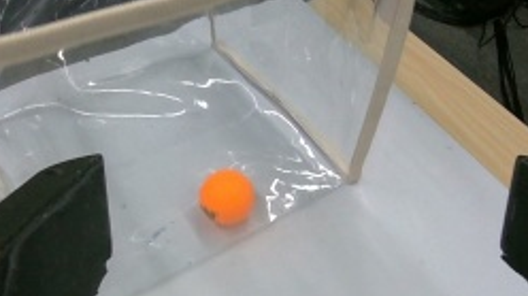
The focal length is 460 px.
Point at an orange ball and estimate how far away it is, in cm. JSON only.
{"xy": [226, 192], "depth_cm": 32.8}
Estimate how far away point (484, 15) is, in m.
1.532
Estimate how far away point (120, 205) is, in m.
0.352
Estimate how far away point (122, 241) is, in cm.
33.5
